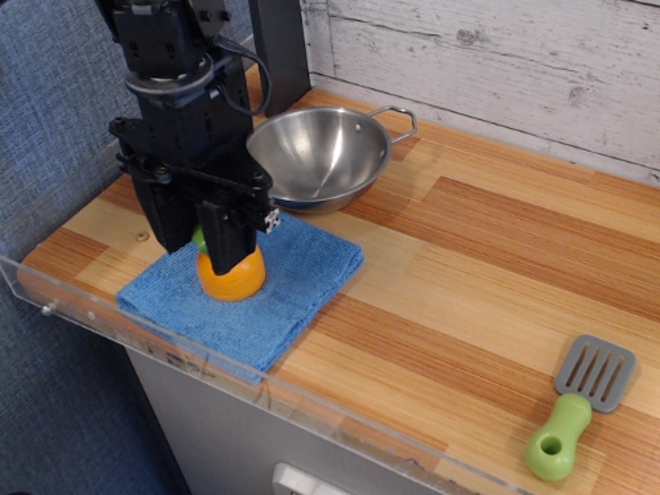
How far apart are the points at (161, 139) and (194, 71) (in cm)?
4.0
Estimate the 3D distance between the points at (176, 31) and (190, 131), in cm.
4.9
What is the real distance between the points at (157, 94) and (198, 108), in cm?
2.4
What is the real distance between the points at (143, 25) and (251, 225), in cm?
10.5
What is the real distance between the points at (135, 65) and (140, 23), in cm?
2.1
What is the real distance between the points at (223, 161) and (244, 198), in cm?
2.1
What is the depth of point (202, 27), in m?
0.347
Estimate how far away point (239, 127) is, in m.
0.404
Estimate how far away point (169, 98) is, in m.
0.356
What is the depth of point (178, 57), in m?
0.351
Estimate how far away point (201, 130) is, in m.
0.380
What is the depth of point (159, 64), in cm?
35.4
